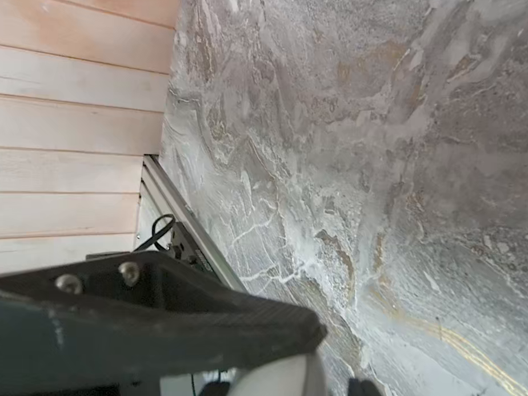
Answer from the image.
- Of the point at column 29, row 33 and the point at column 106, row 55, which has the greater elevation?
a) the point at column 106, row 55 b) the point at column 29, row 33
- b) the point at column 29, row 33
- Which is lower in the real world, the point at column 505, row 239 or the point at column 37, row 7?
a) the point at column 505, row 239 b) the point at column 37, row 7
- a) the point at column 505, row 239
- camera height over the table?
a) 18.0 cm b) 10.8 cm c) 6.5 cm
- a) 18.0 cm
